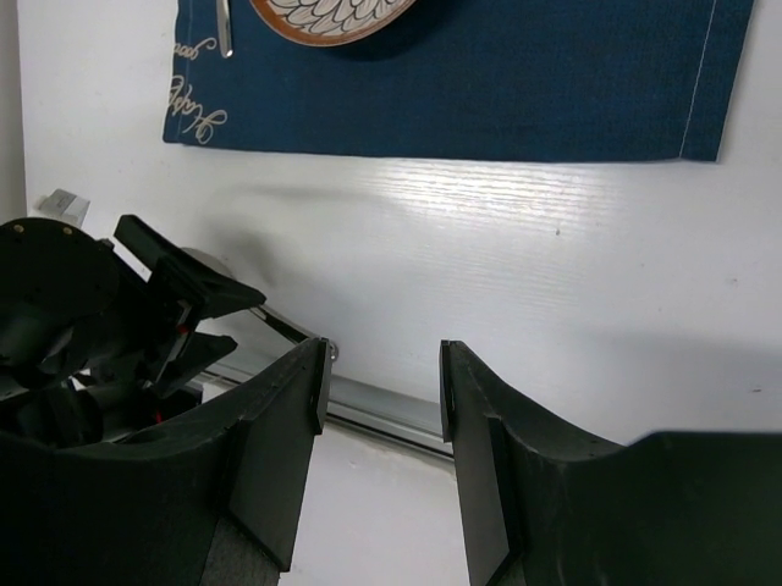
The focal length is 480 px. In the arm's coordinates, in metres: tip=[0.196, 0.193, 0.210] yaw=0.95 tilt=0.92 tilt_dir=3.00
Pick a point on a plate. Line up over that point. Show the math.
Plate: pixel (315, 23)
Spot straight below the gripper: (548, 296)
Gap right in the image ~ -0.167 m
Gap up in the image ~ 0.199 m
Image right, in the arm's axes = (cos(yaw), sin(yaw)) = (cos(0.95), sin(0.95)) = (0.582, 0.813)
Image up, in the arm's axes = (-sin(yaw), cos(yaw)) = (-0.813, 0.582)
Move = gap right * image right + gap up * image up = -0.167 * (0.582, 0.813) + 0.199 * (-0.813, 0.582) = (-0.259, -0.020) m
Target = tip + move = (0.196, 0.193) + (-0.259, -0.020) = (-0.063, 0.173) m
Length of the move = sqrt((-0.259)**2 + (-0.020)**2) = 0.260 m
Lined up before the move (within 0.02 m)? 0.260 >= 0.02, so no
